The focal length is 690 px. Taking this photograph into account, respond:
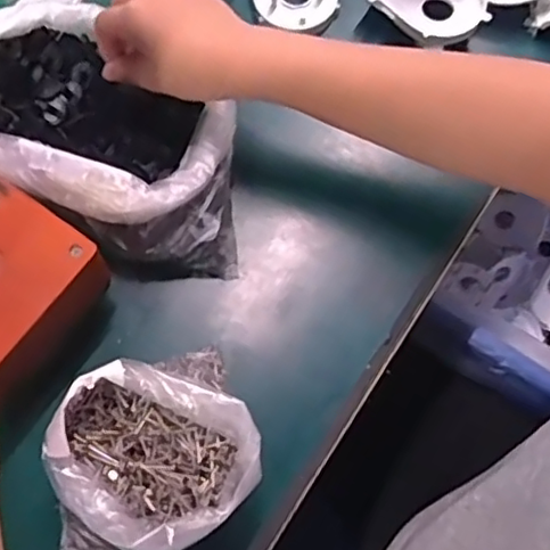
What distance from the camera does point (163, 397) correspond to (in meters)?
0.38

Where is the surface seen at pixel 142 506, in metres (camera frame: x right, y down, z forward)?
(-0.072, 0.127, 0.368)

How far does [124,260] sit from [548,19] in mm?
356

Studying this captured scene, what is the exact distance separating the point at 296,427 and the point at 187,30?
0.855 feet

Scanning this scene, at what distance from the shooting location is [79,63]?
0.50 m

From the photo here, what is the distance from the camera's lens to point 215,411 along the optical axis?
0.38 m

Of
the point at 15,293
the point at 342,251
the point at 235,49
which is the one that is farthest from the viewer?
the point at 342,251

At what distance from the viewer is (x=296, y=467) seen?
44.1cm

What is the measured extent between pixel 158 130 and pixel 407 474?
396 mm

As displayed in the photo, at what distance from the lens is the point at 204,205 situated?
45.4 cm

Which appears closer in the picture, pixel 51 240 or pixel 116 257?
pixel 51 240

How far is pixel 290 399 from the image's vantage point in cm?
45.5

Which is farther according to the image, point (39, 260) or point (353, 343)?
point (353, 343)

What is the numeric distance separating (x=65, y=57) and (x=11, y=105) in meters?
0.06

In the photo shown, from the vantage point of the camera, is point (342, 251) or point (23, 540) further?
point (342, 251)

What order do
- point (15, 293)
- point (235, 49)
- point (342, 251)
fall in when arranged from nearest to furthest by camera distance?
point (15, 293) → point (235, 49) → point (342, 251)

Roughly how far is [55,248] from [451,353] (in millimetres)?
386

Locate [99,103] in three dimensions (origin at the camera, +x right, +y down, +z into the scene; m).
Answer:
(-0.124, -0.121, 0.489)

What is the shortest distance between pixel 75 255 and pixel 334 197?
20.4cm

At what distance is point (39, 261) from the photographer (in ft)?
1.29

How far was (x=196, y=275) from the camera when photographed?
0.47 metres

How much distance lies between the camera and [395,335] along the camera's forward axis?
45.4cm

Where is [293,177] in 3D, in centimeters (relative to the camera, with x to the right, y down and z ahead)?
(1.3, -7.2, 52.0)
